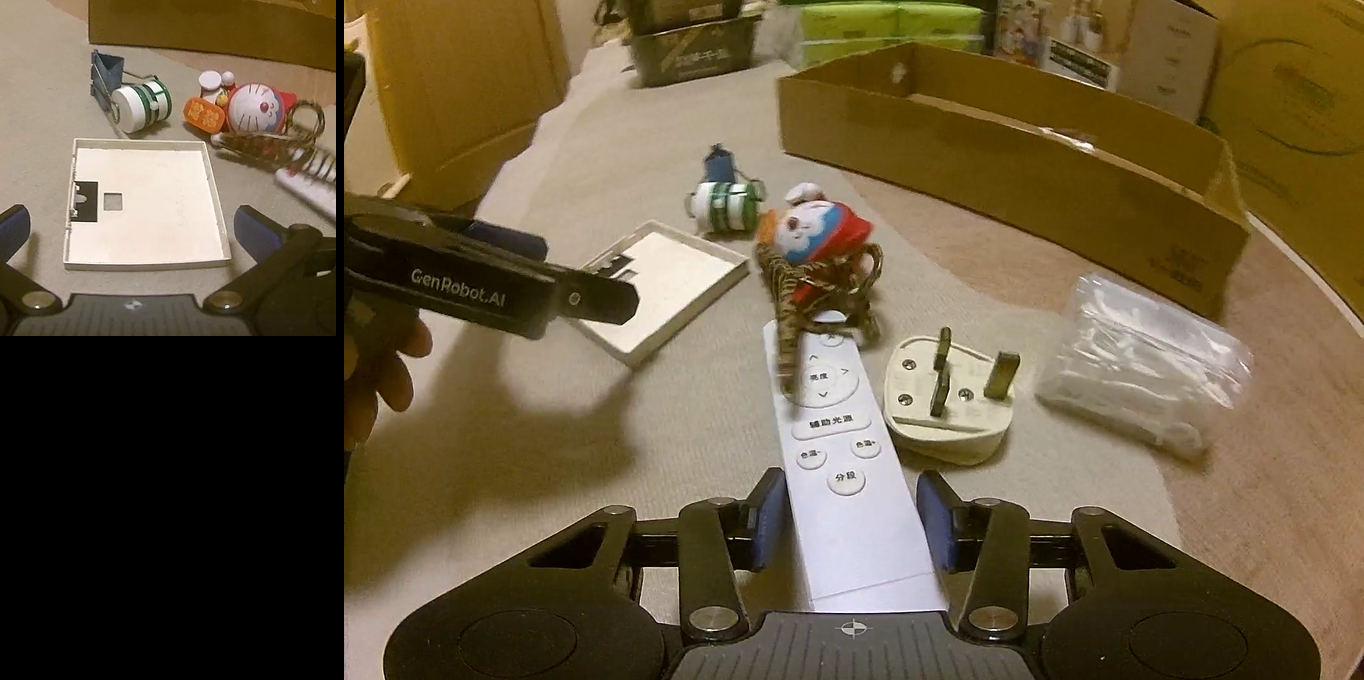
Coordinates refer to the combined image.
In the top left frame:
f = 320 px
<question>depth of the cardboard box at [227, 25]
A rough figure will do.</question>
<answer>Roughly 28 centimeters from the viewpoint.</answer>
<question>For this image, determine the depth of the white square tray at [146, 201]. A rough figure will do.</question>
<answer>Close to 19 centimeters.</answer>
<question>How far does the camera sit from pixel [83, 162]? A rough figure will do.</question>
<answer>About 20 centimeters.</answer>
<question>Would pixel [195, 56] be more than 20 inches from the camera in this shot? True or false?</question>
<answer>false</answer>
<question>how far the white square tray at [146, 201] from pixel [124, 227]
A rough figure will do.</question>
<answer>My estimate is 2 centimeters.</answer>
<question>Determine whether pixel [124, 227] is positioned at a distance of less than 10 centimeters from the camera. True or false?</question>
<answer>false</answer>
